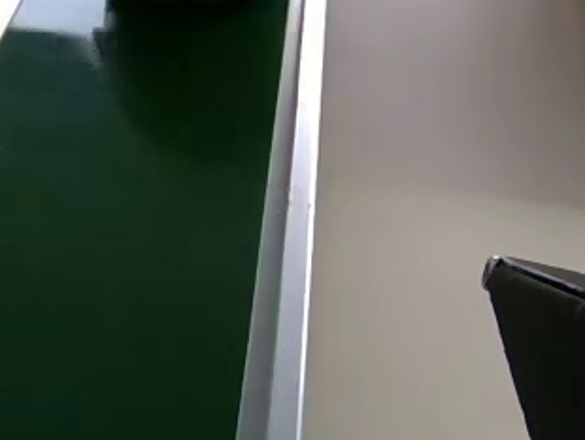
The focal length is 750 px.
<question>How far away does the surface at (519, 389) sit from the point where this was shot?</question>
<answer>101 millimeters</answer>
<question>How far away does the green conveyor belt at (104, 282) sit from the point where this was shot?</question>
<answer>148 millimeters</answer>
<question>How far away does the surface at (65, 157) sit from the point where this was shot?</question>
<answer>173 millimeters</answer>
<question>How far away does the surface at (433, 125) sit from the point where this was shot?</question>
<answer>290 millimeters</answer>
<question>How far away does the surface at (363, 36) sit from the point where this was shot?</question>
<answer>328 millimeters</answer>
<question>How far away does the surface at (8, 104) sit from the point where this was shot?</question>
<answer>184 millimeters</answer>
